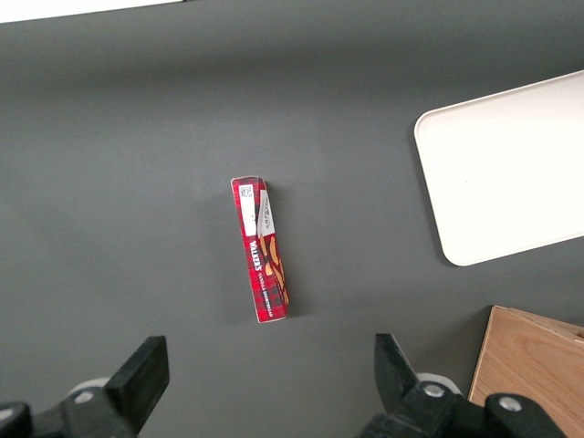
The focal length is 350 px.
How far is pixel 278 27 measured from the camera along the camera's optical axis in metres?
0.596

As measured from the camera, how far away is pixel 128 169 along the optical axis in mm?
609

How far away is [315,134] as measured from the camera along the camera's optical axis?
601 millimetres

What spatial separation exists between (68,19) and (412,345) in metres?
0.812

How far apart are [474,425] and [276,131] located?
0.554 m

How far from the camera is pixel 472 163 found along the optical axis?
595 mm

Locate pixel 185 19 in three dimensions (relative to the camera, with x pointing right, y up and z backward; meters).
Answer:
(-0.185, 0.348, -0.599)

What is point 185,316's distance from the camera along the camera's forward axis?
61.4 centimetres

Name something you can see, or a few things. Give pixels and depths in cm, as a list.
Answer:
- red cookie box (259,250): 50.6 cm

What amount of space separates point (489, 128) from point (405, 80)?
162 mm

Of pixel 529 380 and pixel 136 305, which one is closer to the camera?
pixel 529 380

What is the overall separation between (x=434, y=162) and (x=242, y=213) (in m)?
0.336

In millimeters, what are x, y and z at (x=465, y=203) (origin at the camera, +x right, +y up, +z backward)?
(290, 35, -597)

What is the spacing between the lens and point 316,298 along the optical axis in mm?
608

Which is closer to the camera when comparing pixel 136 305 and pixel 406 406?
pixel 406 406

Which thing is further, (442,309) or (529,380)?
(442,309)

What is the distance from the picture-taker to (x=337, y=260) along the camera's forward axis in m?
0.605

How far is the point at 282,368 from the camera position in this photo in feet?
2.010
